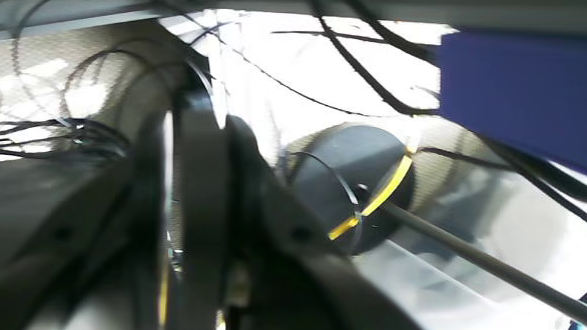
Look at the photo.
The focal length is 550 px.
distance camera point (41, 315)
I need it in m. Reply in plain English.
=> Depth: 0.065 meters.
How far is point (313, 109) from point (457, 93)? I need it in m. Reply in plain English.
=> I get 0.534 meters.
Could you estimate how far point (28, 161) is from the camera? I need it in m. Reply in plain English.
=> It's about 0.617 meters away.
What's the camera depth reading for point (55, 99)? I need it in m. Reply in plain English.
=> Roughly 0.664 meters from the viewpoint.
